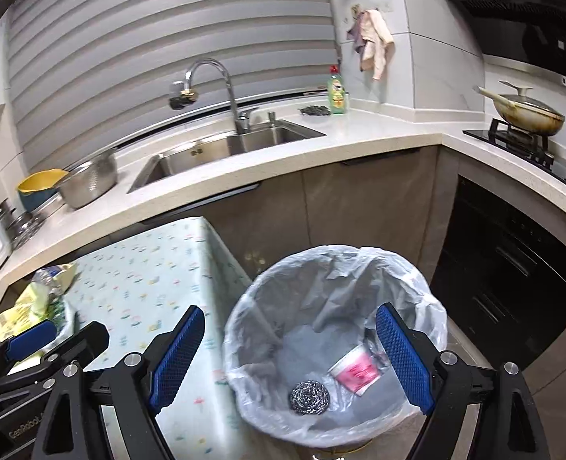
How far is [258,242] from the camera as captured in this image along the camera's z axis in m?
0.65

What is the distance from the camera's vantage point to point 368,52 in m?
0.74

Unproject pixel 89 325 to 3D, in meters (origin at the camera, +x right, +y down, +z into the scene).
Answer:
(-0.112, 0.052, 0.101)

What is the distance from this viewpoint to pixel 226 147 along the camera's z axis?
946 mm

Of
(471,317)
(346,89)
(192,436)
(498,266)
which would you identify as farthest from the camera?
(346,89)

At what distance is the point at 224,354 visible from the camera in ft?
0.78

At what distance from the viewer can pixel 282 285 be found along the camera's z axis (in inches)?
13.48

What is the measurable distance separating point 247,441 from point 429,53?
112.5 centimetres

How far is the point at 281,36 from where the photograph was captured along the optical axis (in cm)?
86.8

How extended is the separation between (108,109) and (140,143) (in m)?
0.24

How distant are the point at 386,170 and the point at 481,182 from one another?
317 millimetres

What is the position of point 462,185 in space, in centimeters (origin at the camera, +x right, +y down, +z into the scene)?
(58.4, -15.6, 64.5)

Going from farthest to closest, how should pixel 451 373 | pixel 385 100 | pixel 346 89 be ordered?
pixel 346 89 → pixel 385 100 → pixel 451 373

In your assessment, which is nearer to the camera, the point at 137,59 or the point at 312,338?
the point at 312,338

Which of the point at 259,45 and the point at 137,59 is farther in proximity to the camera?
the point at 259,45

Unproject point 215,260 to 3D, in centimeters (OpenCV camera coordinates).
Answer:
(-12.1, 5.3, 42.8)

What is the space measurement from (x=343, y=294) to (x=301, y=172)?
33.2 cm

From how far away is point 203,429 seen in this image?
165 mm

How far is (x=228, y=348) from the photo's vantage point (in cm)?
24.4

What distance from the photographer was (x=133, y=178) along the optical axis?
2.222 feet

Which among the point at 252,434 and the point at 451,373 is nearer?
the point at 451,373

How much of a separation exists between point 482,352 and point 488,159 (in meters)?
0.75

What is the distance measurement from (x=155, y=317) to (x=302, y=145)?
1.636ft
